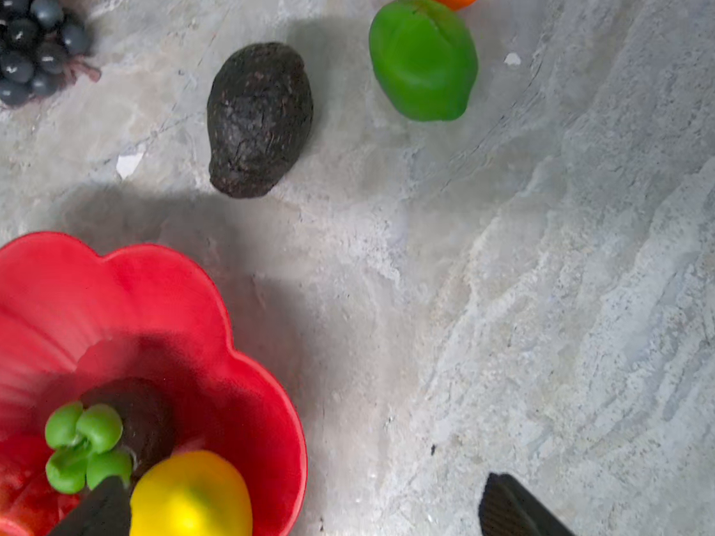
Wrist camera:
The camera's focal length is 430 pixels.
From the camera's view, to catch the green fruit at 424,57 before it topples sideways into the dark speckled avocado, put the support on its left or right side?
Left.
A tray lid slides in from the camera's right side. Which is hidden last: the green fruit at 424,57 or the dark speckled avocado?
The dark speckled avocado.
